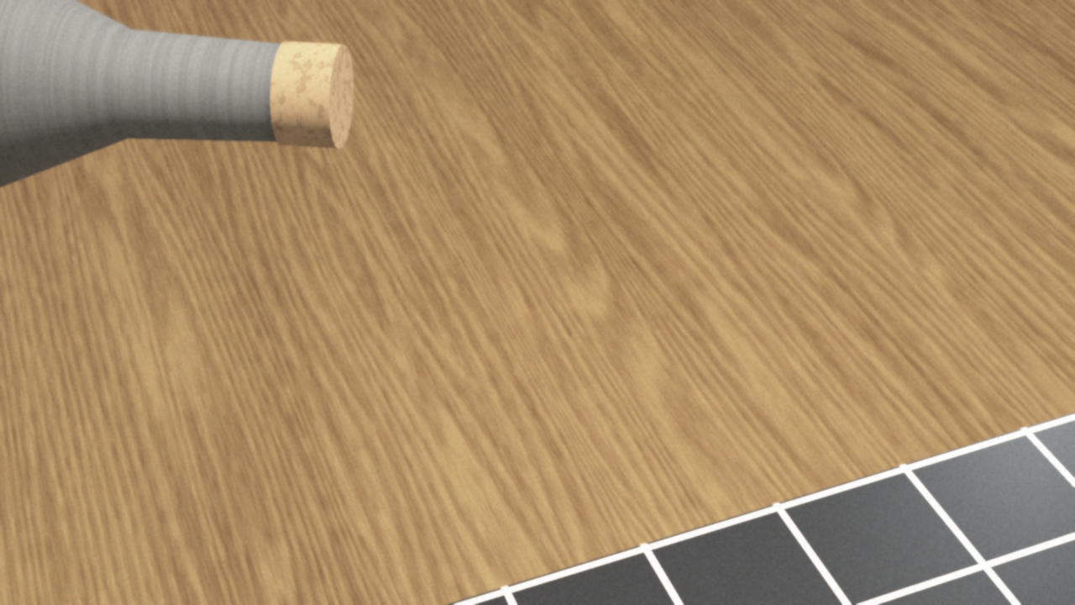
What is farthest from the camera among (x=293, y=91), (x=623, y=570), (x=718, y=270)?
(x=718, y=270)

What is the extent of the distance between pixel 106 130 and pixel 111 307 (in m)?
1.838

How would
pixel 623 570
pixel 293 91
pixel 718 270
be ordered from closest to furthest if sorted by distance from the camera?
pixel 293 91 → pixel 623 570 → pixel 718 270

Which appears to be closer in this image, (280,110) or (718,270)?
(280,110)

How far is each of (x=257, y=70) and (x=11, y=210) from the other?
6.935ft

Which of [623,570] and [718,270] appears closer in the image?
[623,570]

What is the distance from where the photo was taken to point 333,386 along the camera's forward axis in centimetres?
209.7

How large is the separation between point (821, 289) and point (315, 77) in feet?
5.989

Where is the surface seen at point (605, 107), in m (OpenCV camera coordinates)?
(0.109, -0.314, 2.624)

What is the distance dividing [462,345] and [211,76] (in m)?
1.699

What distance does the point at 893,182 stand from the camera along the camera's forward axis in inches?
95.48

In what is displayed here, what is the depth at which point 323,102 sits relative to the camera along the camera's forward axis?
456 millimetres

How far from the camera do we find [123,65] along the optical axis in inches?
18.18

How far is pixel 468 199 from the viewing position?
2.429 m

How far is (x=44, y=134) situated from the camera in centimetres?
46.4

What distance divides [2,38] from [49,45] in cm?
1.3

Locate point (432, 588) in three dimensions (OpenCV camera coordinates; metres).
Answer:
(-0.117, 0.320, 1.816)

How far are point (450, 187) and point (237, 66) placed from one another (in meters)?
1.999

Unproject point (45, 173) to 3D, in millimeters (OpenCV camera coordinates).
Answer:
(-765, -201, 2526)

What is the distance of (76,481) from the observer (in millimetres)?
1974

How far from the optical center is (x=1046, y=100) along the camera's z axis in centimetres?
259.6

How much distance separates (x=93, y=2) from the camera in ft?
9.782
